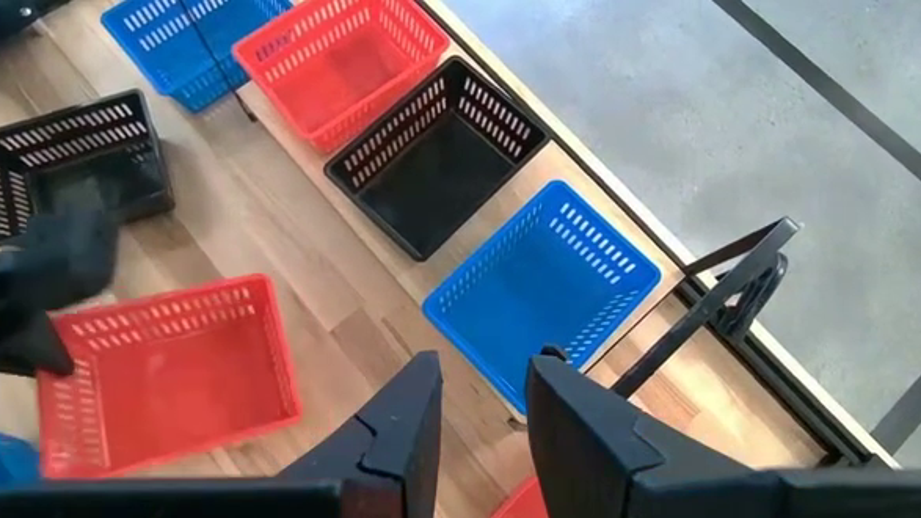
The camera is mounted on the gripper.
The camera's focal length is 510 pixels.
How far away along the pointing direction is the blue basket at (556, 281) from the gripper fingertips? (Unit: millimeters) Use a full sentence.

The blue basket at (556, 281) lies ahead of the gripper tips, along the gripper axis, by 324 millimeters.

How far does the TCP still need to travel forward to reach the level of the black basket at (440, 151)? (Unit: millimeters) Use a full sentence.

Only counting the approach direction, the black basket at (440, 151) is forward of the fingertip plane by 389 millimeters.

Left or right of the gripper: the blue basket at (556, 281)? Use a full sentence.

The blue basket at (556, 281) is positioned to the gripper's right.

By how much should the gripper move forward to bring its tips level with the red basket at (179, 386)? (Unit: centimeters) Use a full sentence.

To be level with the red basket at (179, 386), the gripper must still advance 28.9 centimeters.

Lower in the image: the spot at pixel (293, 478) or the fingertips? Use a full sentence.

The spot at pixel (293, 478) is lower in the image.

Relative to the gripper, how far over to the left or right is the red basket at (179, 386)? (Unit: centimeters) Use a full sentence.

The left-right offset of the red basket at (179, 386) with respect to the end effector is 23.7 centimeters left.

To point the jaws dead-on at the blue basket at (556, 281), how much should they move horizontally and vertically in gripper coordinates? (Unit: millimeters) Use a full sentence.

To line the gripper up with the blue basket at (556, 281) in its own frame, it should move 92 millimeters right and 98 millimeters down.

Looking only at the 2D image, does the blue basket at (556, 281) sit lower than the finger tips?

No.

